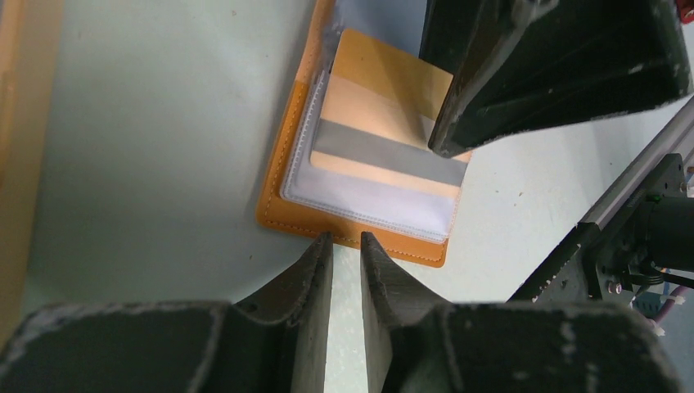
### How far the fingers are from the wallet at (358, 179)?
around 2.6 cm

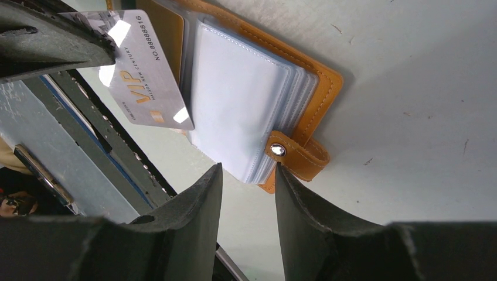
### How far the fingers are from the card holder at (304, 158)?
around 3.4 cm

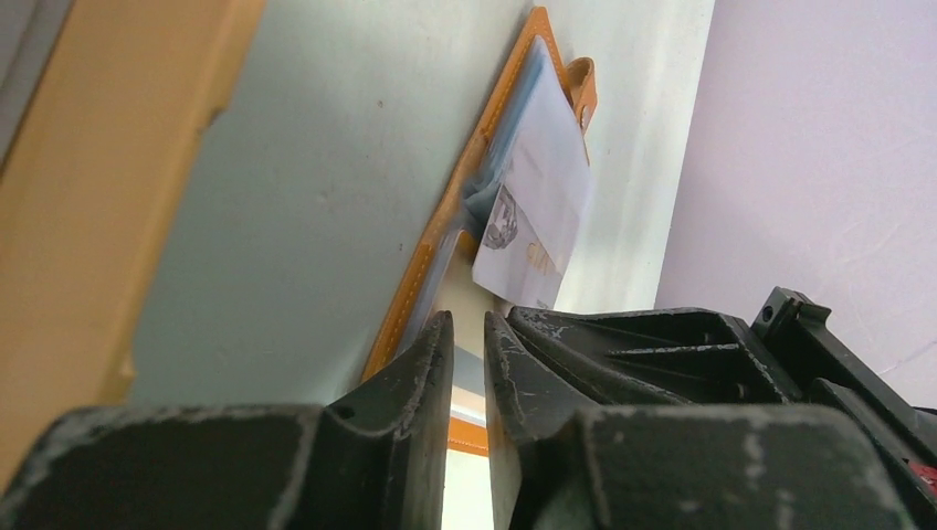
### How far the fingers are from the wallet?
around 1.5 cm

